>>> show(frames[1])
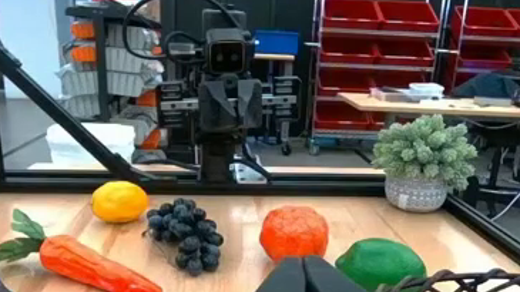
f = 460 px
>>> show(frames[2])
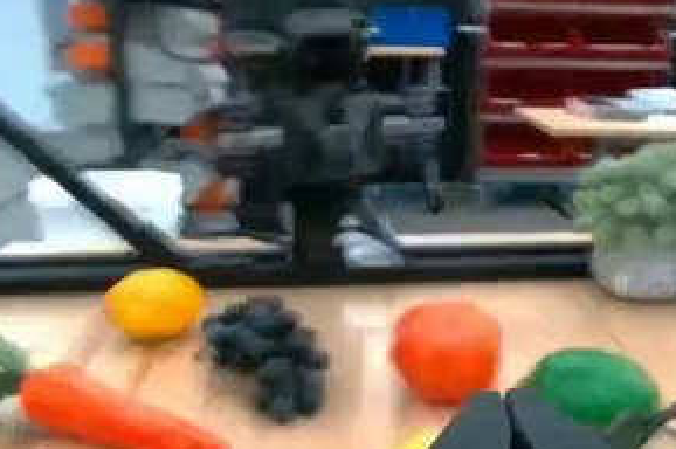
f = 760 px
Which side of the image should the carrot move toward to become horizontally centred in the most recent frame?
right

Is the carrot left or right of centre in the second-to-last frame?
left

